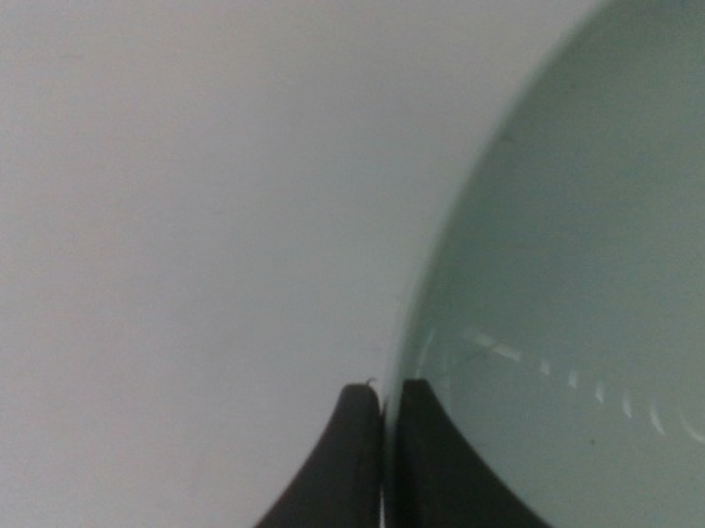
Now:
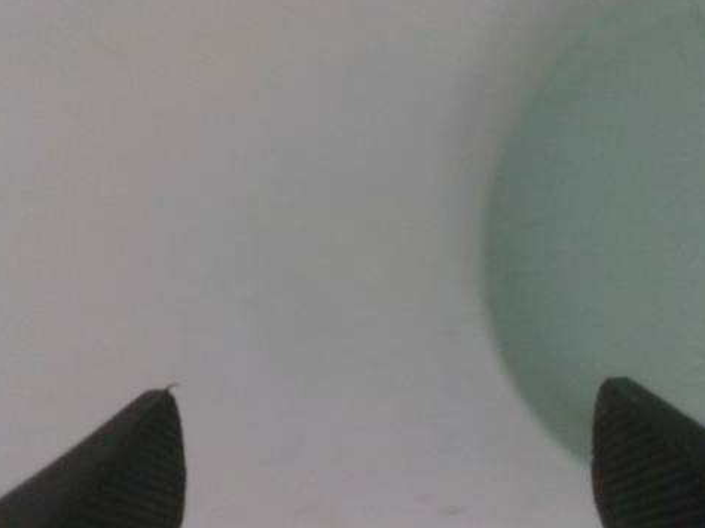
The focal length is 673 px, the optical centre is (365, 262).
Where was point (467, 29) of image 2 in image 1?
[424, 64]
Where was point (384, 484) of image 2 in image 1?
hidden
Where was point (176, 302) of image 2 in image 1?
[137, 304]
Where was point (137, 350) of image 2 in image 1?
[96, 348]
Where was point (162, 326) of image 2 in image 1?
[122, 326]
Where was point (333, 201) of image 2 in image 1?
[293, 215]
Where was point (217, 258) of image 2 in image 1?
[179, 263]
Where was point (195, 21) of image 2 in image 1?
[172, 43]
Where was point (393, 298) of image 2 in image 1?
[346, 311]
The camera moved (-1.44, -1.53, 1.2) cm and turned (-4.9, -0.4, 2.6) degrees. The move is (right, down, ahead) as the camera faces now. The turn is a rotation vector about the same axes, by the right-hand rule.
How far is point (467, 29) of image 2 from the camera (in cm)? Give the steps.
In image 1: (424, 64)
Lens distortion: small
Without the rotation = (424, 64) rotated by (4.9, 0.4, -2.6) degrees = (420, -3)
Shift in x = 420 - 467 = -47 px
Pixels from centre = 420 - 365 = 55 px
Depth = (focal length × move right - pixels from centre × move ahead) / shift = (673 × (-1.44) - 55 × 1.2) / (-47) = (-969.12 - 66) / (-47) = -1035.12 / (-47) = 22.0 cm
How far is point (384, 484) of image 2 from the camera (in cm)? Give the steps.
In image 1: hidden, so can't triangulate
Estimated depth ≈ 24.2 cm
